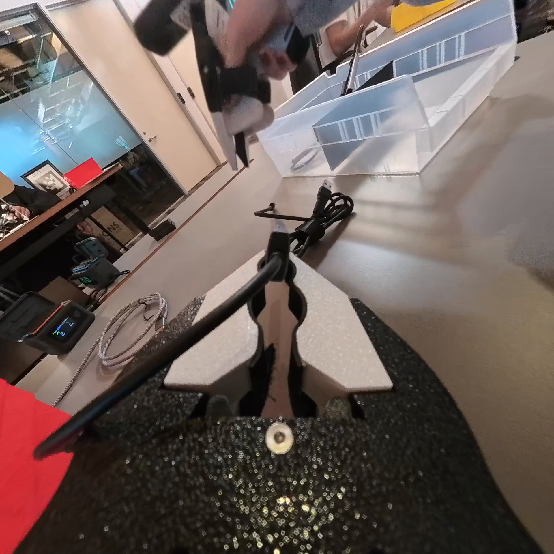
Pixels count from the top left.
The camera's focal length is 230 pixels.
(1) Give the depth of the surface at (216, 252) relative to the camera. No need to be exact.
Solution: 38 cm
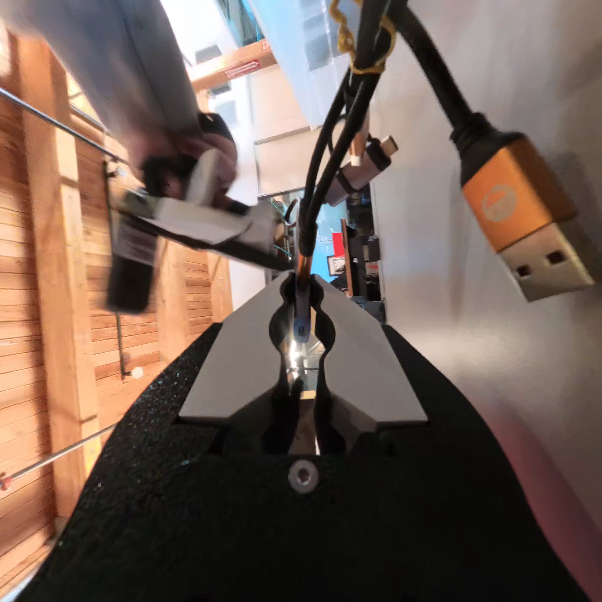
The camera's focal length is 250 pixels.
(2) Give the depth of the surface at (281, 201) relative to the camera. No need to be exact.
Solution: 441 cm
